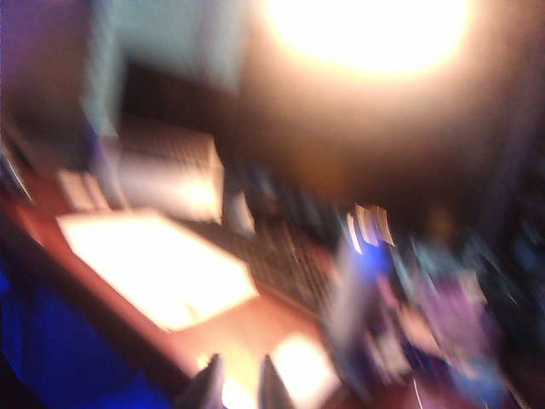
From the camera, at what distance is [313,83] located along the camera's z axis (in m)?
0.99

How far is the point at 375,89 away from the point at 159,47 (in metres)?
0.61

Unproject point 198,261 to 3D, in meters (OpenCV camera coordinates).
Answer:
(-0.162, 0.111, 0.773)

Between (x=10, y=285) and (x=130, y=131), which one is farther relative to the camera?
(x=130, y=131)

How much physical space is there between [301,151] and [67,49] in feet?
2.18

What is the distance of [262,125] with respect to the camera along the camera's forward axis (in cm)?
109.0

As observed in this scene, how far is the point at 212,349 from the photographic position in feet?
1.77

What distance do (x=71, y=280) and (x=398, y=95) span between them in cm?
75.1

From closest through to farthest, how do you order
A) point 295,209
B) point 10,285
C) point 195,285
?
point 195,285, point 10,285, point 295,209

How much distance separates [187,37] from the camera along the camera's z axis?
3.630 ft

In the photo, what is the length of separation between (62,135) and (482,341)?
1.10 metres

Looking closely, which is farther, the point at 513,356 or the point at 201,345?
the point at 513,356

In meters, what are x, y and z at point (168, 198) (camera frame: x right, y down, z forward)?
(-0.296, -0.017, 1.025)

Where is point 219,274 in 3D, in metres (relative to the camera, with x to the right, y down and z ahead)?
(-0.116, 0.133, 0.739)

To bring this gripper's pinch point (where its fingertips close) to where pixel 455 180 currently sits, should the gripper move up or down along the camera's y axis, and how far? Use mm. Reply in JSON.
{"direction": "up", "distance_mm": 92}

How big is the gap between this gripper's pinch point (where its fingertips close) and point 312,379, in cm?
47.1

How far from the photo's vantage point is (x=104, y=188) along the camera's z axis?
989 millimetres

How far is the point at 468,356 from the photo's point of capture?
67.6 centimetres

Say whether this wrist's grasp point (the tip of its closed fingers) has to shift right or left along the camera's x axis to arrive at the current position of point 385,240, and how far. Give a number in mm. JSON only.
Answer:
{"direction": "right", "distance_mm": 168}

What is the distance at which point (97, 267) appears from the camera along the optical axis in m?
0.65

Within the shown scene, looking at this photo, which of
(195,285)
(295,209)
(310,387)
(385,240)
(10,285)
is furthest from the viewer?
(295,209)

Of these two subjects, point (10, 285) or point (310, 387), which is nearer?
point (310, 387)

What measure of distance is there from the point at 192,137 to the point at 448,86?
2.353ft

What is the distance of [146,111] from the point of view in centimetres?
110.7

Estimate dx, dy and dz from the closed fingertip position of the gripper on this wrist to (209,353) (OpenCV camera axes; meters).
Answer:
(-0.086, 0.164, 0.436)

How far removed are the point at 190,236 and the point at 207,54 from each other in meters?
0.58

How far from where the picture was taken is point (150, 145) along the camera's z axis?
1.11 m
